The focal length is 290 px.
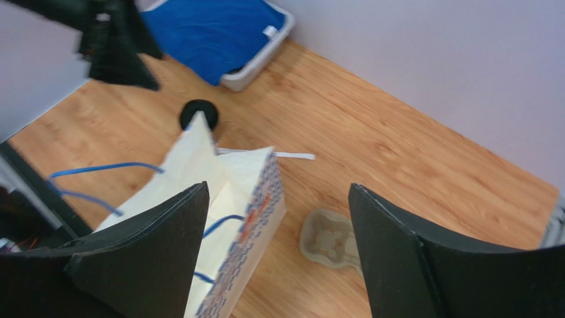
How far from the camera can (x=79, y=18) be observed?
315mm

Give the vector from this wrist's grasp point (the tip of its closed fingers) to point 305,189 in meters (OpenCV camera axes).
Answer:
(0.059, 0.055, 0.487)

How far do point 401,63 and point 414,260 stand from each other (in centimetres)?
66.6

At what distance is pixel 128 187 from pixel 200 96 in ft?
0.93

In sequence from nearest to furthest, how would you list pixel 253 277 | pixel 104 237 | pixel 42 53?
pixel 104 237, pixel 253 277, pixel 42 53

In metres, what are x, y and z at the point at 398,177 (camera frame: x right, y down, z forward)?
(0.270, 0.046, 0.646)

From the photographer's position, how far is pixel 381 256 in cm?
10.2

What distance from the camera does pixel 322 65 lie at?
78.8 cm

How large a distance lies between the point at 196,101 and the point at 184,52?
5.39 inches

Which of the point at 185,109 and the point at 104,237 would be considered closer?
the point at 104,237

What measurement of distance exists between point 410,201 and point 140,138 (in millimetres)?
646

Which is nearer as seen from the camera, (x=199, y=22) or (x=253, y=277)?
(x=253, y=277)

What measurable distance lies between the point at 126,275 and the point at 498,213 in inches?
29.31

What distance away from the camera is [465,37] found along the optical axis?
512mm

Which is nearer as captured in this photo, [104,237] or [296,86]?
[104,237]

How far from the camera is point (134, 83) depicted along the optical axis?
0.37 m

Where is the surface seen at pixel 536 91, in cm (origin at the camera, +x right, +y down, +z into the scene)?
(45.8, -11.8, 50.5)

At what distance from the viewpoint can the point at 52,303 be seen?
0.05 metres

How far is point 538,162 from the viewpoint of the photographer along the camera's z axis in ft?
2.01

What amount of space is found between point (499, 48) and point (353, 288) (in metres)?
0.51

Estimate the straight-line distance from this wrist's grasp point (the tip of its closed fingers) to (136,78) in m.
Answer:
0.30

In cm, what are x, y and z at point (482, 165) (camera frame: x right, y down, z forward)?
(47.1, 1.9, 65.5)

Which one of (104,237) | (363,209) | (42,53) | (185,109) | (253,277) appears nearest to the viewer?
(104,237)

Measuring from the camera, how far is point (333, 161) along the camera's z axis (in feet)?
2.18

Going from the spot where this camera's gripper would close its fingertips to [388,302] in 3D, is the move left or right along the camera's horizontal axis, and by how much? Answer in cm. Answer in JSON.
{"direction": "right", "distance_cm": 3.8}

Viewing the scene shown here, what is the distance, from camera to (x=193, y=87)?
0.76 meters

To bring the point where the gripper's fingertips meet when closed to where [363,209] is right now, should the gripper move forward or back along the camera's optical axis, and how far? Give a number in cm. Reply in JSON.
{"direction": "back", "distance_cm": 2.6}
